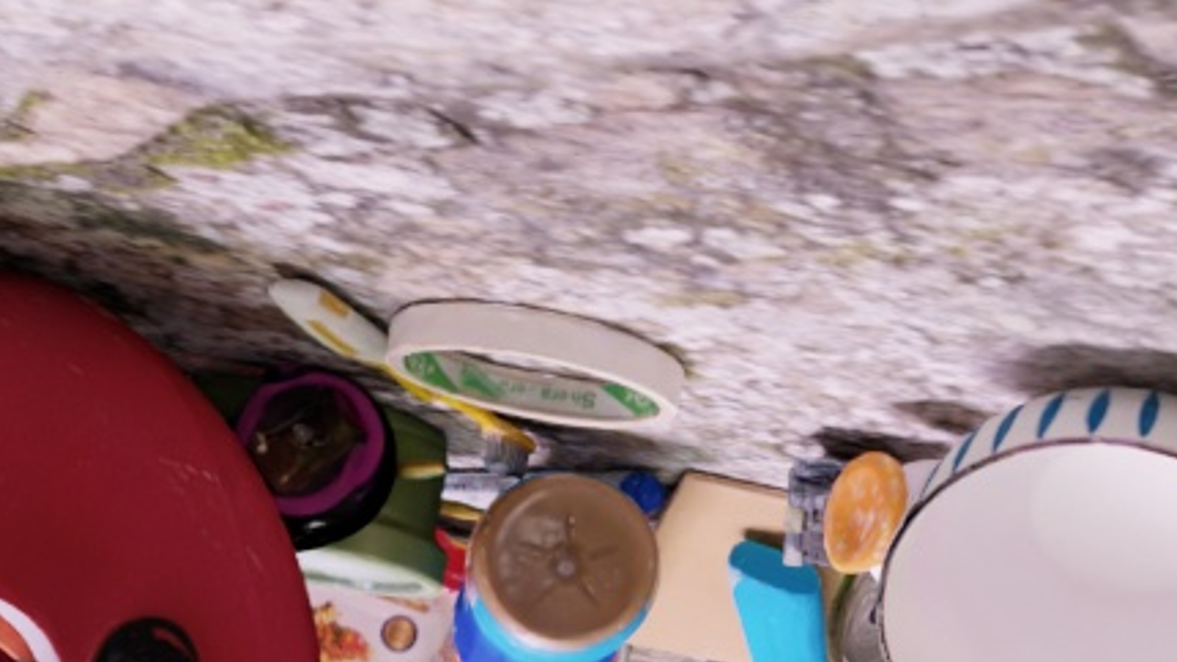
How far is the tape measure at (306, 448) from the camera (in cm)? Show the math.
Edges: (271, 377), (355, 533)
Real size across the view ≈ 5.8 cm
Size in pixels = sqrt((355 - 271)^2 + (533 - 377)^2) = 177 px
Focal length ≈ 2510 px
Depth = focal length * real size / size in pixels = 2510 * 5.8 / 177 = 82.2 cm
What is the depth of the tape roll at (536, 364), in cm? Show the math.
Edges: (386, 336), (686, 389)
Real size across the view ≈ 8.8 cm
Size in pixels = sqrt((686 - 386)^2 + (389 - 336)^2) = 305 px
Depth = focal length * real size / size in pixels = 2510 * 8.8 / 305 = 72.4 cm
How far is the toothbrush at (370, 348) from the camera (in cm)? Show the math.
Edges: (278, 276), (528, 468)
Real size across the view ≈ 9.7 cm
Size in pixels = sqrt((528 - 278)^2 + (468 - 276)^2) = 315 px
Depth = focal length * real size / size in pixels = 2510 * 9.7 / 315 = 77.3 cm
